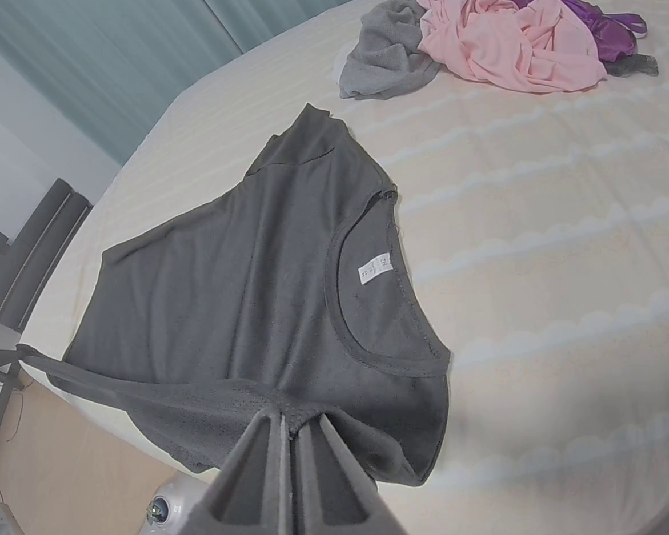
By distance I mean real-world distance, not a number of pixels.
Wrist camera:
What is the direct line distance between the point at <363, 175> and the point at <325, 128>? 11.7 cm
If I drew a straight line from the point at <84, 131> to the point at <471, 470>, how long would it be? 297.9 cm
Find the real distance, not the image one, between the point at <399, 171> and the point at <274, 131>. 28.6 cm
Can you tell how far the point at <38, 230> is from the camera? 147.0 cm
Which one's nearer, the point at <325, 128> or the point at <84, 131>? the point at <325, 128>
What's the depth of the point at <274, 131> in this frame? 49.2 cm
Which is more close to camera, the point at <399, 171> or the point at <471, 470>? the point at <471, 470>
